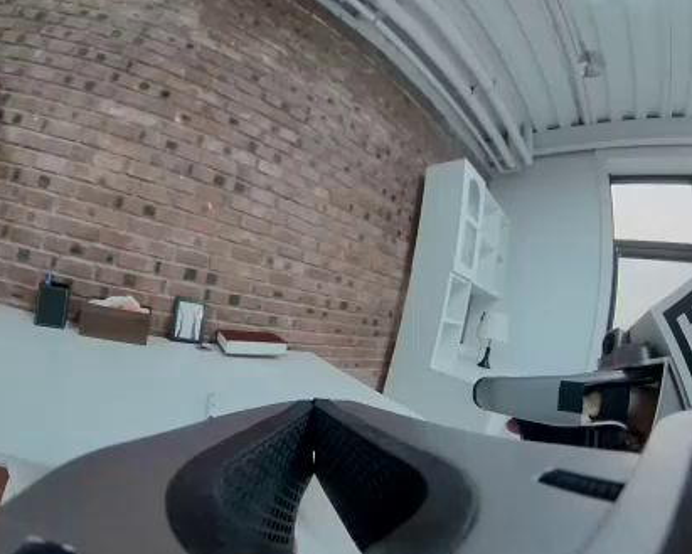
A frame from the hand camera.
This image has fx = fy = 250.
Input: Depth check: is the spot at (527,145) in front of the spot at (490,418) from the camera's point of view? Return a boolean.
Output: false
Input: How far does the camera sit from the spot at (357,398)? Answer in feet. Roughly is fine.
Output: 2 ft
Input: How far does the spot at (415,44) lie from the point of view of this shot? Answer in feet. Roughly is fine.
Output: 4 ft
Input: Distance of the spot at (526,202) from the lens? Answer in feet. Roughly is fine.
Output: 7 ft
